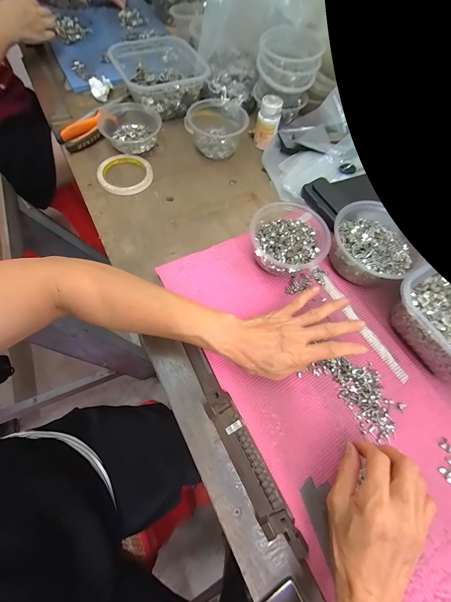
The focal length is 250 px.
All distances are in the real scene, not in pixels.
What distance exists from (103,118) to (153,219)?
26.0cm

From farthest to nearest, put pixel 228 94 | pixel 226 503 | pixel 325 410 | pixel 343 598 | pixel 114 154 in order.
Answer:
pixel 228 94, pixel 114 154, pixel 325 410, pixel 226 503, pixel 343 598

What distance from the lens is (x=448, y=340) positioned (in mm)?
321

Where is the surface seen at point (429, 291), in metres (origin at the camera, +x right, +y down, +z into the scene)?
(0.290, -0.013, 0.358)

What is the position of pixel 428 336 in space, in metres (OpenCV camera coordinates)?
(0.257, 0.044, 0.319)

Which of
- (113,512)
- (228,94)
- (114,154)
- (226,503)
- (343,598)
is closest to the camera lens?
(343,598)

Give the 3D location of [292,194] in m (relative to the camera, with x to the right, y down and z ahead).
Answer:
(0.126, -0.201, 0.473)

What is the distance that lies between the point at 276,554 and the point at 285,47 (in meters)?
0.798

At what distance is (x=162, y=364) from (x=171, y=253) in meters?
0.181

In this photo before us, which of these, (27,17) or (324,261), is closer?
(324,261)

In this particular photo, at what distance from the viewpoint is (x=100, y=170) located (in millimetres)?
469

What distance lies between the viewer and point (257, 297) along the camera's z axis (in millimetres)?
384

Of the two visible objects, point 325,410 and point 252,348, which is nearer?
point 252,348

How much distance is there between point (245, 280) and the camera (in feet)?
1.300

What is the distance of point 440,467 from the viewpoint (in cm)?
30.5

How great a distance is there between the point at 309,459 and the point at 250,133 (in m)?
0.599

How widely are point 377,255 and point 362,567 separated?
344 millimetres

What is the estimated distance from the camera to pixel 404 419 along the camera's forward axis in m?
0.325

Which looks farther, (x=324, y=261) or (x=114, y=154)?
(x=114, y=154)

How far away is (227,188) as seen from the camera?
0.487 m

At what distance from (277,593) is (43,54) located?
3.421 ft

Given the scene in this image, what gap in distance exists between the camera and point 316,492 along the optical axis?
0.287m

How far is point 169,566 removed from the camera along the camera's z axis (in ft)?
2.584
